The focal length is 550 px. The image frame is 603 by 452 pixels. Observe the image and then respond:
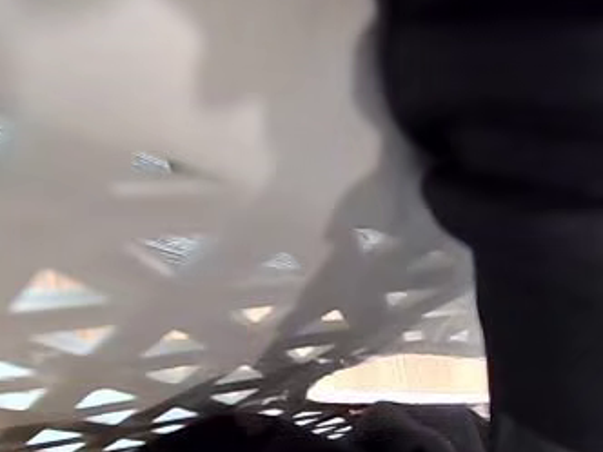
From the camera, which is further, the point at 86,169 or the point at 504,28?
the point at 86,169

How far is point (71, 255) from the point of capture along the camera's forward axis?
0.07m

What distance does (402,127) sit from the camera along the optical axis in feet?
0.16

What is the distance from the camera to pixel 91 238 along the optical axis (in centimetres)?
6.8

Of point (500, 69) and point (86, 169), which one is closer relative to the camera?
point (500, 69)

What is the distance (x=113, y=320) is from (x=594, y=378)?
0.07 m

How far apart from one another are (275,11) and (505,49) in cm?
1.6

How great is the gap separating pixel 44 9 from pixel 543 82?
0.135ft

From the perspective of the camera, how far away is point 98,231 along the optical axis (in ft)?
0.22

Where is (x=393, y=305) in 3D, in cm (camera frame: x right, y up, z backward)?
(1.5, -1.3, -8.8)

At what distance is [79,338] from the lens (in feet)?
0.29

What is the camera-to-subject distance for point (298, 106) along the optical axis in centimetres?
6.3

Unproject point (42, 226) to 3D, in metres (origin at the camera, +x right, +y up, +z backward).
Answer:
(-0.030, 0.000, -0.067)

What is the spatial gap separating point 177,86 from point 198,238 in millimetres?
24

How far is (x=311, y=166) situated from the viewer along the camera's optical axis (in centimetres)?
7.0

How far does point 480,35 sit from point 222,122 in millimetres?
31

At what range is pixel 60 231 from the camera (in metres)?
0.07

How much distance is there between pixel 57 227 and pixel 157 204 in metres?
0.01

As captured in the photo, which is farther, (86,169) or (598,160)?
(86,169)

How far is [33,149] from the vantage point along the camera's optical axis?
0.184ft

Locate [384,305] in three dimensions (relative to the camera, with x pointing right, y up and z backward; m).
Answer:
(0.014, -0.013, -0.090)
